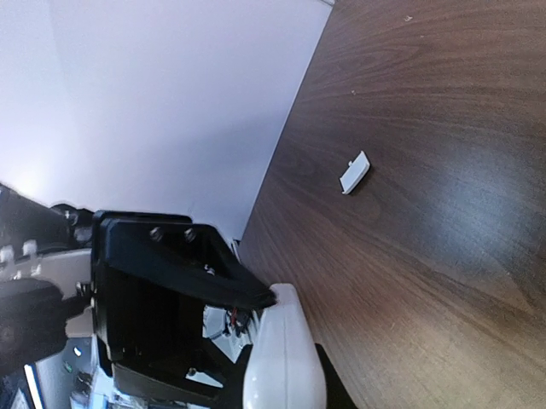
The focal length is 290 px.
Find the distance between the spot at [195, 63] and the camera. Answer in a sentence.
The distance between the camera and the spot at [195, 63] comes out to 62.6 cm.
Find the distance between the spot at [479, 308] and the camera. Answer in a sentence.
The distance between the camera and the spot at [479, 308] comes out to 15.2 cm.
Find the distance between the spot at [200, 198] and the camera. Answer in a sentence.
The distance between the camera and the spot at [200, 198] comes out to 72.8 cm.
Find the distance between the spot at [49, 182] and the camera. Answer in a sentence.
The distance between the camera and the spot at [49, 182] comes out to 60.9 cm.
Find the distance between the spot at [473, 248] and the camera. Answer in a sentence.
The distance between the camera and the spot at [473, 248] comes out to 17.2 cm.
Find the distance between the spot at [437, 32] and the camera. Answer in a sentence.
The distance between the camera and the spot at [437, 32] comes out to 25.2 cm.
Camera-to-spot at [307, 166] range? Answer in a sentence.
The distance between the lens and the spot at [307, 166] is 48.6 cm.
